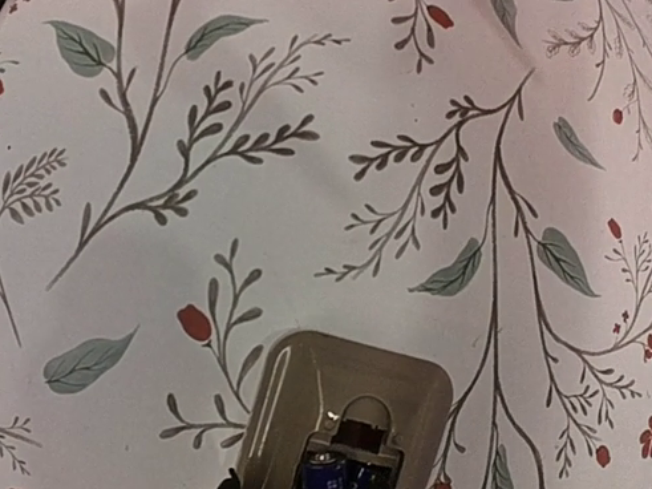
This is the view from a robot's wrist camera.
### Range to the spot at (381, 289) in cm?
Approximately 12.6 centimeters.

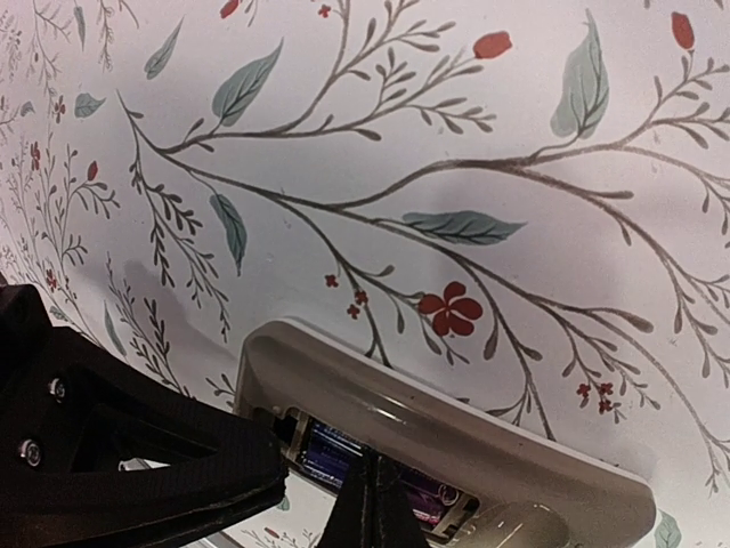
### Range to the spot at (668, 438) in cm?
Approximately 8.1 centimeters.

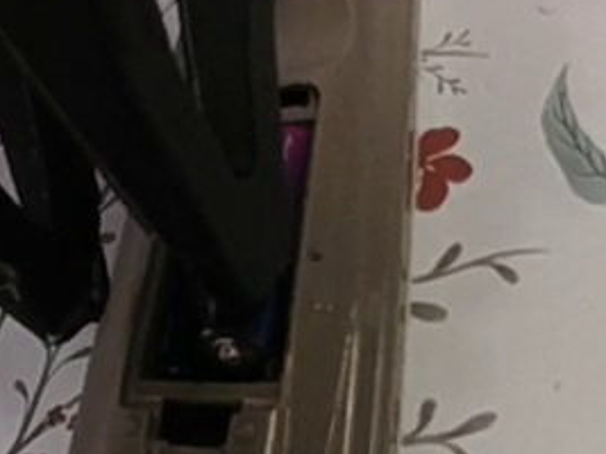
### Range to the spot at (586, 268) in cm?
Approximately 11.8 centimeters.

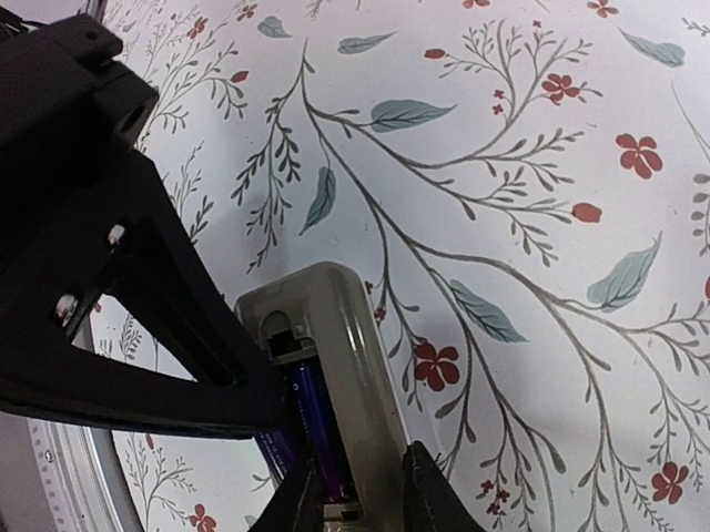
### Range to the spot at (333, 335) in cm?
Approximately 10.5 centimeters.

